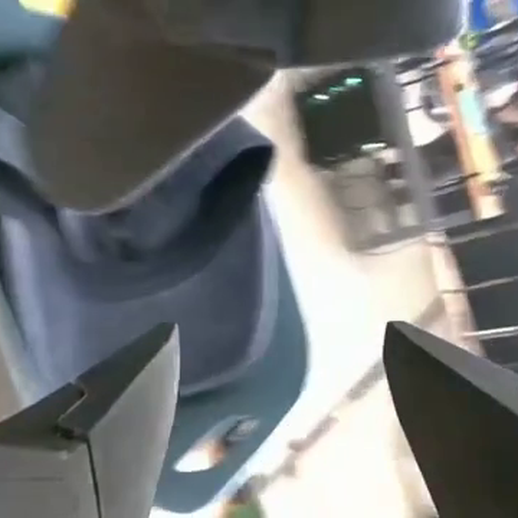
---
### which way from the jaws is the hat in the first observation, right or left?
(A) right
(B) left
(B)

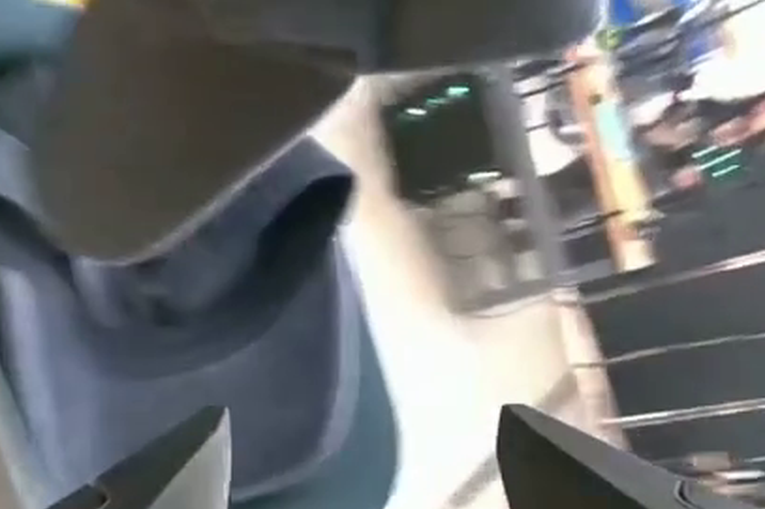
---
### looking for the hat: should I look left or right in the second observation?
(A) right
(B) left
(B)

